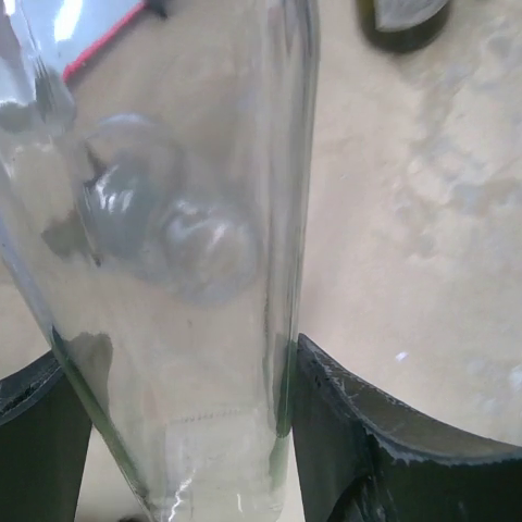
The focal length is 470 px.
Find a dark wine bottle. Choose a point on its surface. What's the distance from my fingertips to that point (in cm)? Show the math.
Where the fingertips would meet: at (193, 344), depth ≈ 14.8 cm
Dark wine bottle: at (401, 24), depth ≈ 34.2 cm
Forward = object depth - fingertip depth = 34.2 - 14.8 = 19.4 cm
Right of the fingertips ≈ 14.4 cm
Down from the fingertips ≈ -20.3 cm
Straight-line distance = √(forward² + right² + down²) = √(19.4² + 14.4² + (-20.3)²) = 31.6 cm
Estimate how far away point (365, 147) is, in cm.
37.1
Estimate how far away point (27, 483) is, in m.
0.09
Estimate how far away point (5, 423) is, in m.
0.08
